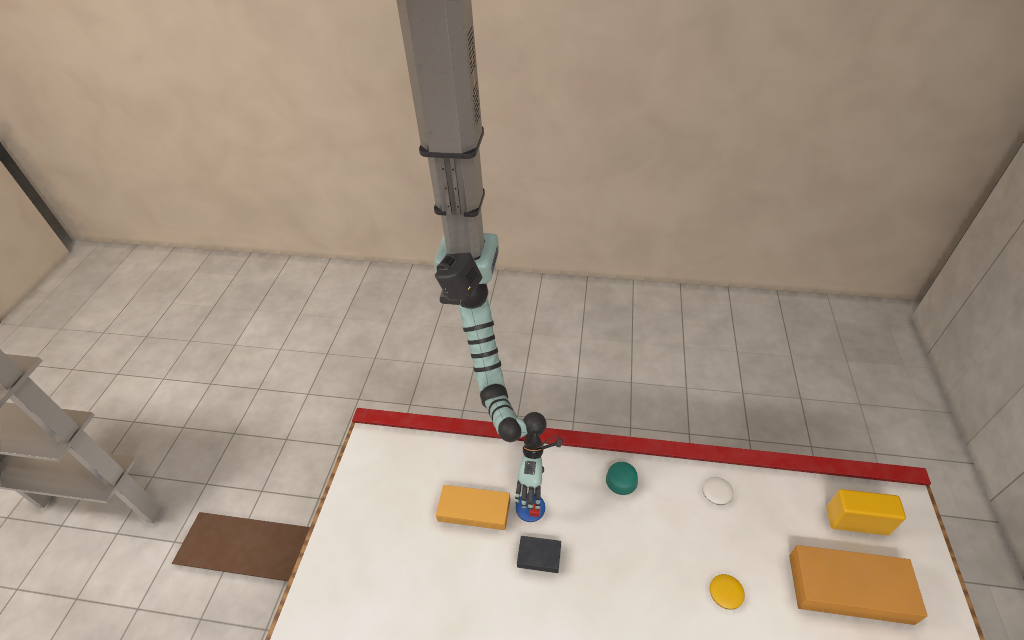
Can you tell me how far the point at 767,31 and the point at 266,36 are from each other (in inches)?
97.11

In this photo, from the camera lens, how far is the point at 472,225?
5.711 feet

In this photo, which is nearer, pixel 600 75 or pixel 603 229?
pixel 600 75

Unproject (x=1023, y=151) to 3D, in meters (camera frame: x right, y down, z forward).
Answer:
(2.353, -0.775, 2.727)

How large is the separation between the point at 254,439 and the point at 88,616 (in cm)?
99.2

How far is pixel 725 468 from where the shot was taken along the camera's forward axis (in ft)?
6.76

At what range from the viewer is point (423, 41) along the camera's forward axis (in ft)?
4.39

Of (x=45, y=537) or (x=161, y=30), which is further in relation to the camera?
(x=161, y=30)

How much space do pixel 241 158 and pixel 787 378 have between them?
3.48 metres

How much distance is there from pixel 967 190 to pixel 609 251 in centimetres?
189.6

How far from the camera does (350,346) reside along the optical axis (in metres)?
3.59

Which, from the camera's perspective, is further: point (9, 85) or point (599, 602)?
point (9, 85)

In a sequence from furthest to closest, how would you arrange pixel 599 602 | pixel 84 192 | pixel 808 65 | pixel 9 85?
1. pixel 84 192
2. pixel 9 85
3. pixel 808 65
4. pixel 599 602

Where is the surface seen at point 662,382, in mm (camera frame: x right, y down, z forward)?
(840, 349, 3309)

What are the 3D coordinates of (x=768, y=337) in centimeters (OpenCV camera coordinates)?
(151.6, 10.3, 350.3)

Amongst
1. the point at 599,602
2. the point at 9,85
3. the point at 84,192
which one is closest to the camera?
the point at 599,602

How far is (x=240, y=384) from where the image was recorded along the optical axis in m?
3.42

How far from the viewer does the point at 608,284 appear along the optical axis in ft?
12.70

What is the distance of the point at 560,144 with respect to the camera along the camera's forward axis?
10.703ft

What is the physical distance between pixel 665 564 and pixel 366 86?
8.959 ft

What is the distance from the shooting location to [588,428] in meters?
3.12

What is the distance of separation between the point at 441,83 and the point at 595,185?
6.974ft

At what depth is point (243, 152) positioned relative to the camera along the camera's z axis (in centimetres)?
362.6
